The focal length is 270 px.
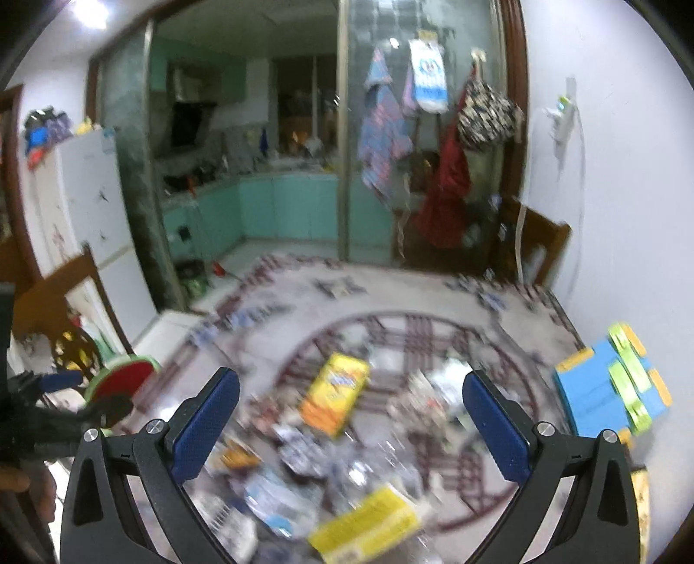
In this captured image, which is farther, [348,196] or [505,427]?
[348,196]

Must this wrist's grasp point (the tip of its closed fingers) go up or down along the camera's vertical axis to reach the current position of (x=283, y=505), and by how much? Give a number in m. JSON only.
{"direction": "down", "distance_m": 0.213}

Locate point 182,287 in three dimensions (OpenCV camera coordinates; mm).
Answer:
(-1242, -44, 1734)

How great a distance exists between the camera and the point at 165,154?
1.888 meters

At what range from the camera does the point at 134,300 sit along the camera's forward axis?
1428 millimetres

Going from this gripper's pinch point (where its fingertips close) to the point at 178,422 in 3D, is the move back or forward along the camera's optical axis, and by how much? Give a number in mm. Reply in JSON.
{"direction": "back", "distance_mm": 62}

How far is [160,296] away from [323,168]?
2026 mm

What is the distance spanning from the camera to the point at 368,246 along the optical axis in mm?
1316

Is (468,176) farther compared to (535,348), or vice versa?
(468,176)

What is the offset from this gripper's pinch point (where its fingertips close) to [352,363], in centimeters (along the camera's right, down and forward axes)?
(0.6, 6.9, 26.4)

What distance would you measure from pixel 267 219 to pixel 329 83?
176.8 cm

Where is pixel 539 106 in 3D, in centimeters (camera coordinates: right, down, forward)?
(70.0, -68.2, 60.2)

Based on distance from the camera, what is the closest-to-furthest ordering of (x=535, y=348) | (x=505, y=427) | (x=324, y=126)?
(x=505, y=427)
(x=535, y=348)
(x=324, y=126)

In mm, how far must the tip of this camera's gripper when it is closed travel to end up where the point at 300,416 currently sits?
218

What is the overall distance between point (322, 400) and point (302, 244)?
257.9cm

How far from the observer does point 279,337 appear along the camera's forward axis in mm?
492

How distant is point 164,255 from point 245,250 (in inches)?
46.65

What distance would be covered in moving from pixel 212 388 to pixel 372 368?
0.370m

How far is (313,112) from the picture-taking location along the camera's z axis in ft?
8.433

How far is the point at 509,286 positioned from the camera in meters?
0.669

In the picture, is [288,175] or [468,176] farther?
[288,175]

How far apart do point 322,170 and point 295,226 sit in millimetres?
665

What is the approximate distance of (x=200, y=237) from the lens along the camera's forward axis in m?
2.039

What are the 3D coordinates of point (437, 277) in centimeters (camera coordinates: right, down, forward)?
(24.3, -4.3, 70.0)

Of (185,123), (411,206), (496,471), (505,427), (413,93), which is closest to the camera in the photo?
(505,427)

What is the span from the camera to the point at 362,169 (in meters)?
1.052

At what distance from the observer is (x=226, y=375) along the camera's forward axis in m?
0.097
